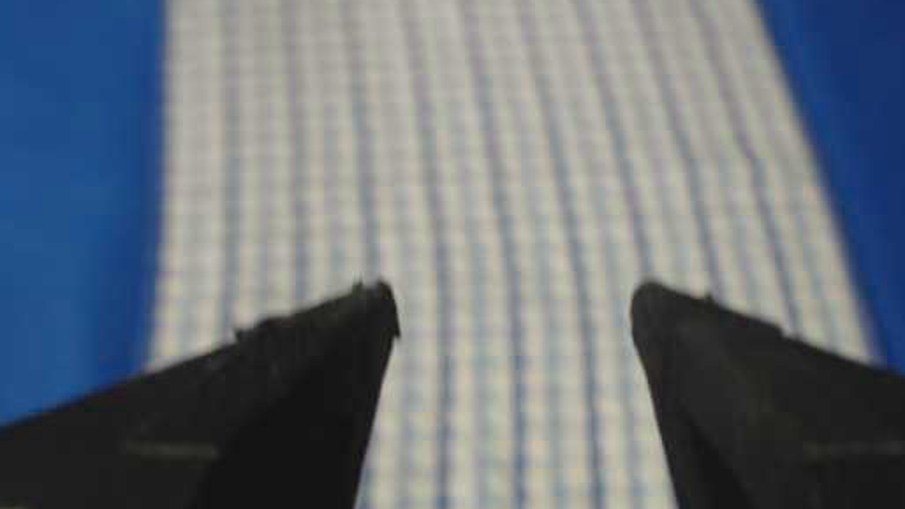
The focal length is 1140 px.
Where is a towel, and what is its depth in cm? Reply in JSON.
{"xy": [486, 171], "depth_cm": 47.2}
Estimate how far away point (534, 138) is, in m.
0.484
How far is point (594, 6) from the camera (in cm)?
53.2
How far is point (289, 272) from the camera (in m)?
0.438
